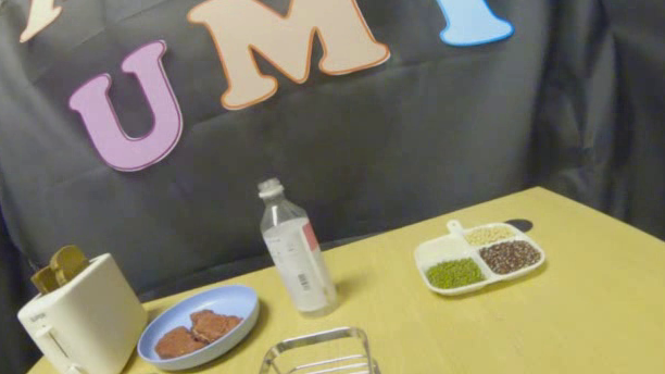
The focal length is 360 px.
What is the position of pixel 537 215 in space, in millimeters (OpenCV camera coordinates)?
(332, 40, 513)

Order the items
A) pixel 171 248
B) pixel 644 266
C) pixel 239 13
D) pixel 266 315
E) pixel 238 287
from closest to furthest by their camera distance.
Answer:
1. pixel 644 266
2. pixel 266 315
3. pixel 238 287
4. pixel 239 13
5. pixel 171 248

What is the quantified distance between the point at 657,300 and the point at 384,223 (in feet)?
1.875

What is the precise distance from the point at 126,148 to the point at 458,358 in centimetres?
81.7

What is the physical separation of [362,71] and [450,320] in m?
0.579

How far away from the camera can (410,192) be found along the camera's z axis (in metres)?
0.742

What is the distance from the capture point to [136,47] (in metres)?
0.704

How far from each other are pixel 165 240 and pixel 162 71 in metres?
0.457

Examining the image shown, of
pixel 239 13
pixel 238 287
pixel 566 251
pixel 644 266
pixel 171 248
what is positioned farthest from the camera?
pixel 171 248

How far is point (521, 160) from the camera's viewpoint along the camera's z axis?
0.691m

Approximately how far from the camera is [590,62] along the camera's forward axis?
2.118ft

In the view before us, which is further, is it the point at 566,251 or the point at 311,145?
the point at 311,145

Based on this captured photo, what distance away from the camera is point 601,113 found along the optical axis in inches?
25.70

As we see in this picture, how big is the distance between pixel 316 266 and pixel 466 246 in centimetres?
20.9

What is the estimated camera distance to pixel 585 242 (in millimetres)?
387

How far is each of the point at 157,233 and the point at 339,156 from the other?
1.552 feet

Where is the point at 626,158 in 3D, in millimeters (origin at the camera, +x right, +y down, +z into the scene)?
(724, -134, 672)

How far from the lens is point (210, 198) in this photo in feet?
2.496

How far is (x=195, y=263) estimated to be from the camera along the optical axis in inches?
31.11

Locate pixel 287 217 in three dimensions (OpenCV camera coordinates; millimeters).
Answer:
(-54, 41, 420)

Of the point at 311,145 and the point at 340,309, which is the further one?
the point at 311,145

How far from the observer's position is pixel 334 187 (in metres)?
0.751
